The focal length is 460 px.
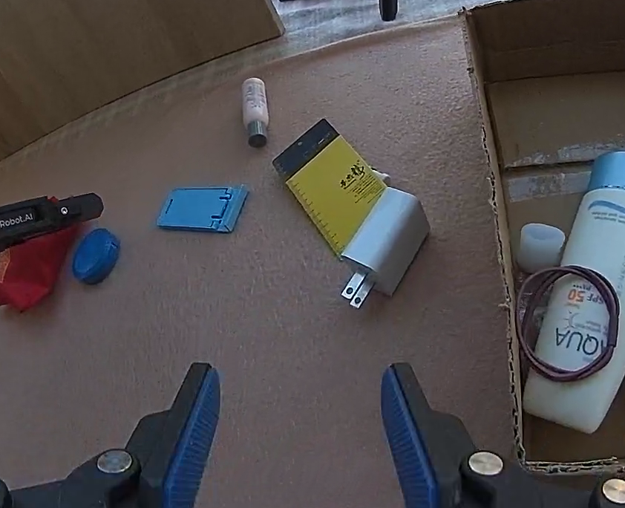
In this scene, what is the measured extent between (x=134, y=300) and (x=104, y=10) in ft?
1.085

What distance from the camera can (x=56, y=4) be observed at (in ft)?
1.337

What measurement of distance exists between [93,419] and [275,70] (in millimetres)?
333

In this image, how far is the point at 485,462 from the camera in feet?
0.254

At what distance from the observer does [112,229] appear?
0.385 m

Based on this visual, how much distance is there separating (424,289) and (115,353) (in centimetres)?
22.4

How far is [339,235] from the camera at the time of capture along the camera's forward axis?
0.279 meters

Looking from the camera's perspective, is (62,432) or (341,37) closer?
(62,432)

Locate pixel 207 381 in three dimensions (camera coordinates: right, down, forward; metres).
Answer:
(-0.026, 0.031, 0.107)

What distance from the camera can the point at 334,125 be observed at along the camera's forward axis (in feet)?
1.093

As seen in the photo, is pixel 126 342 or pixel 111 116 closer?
pixel 126 342

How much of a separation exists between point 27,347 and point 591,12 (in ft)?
1.718

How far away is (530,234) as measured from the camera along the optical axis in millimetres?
201

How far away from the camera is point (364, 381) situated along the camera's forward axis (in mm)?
234

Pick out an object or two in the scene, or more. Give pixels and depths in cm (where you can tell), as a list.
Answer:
- small white cap [542, 247]: 20.0 cm
- sunscreen bottle [601, 292]: 16.8 cm
- hair band [557, 329]
- cardboard box [497, 155]

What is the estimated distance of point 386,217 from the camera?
235 mm

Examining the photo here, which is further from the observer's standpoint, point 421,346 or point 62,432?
point 62,432

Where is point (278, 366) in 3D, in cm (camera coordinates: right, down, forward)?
(-1.9, 6.5, 25.8)
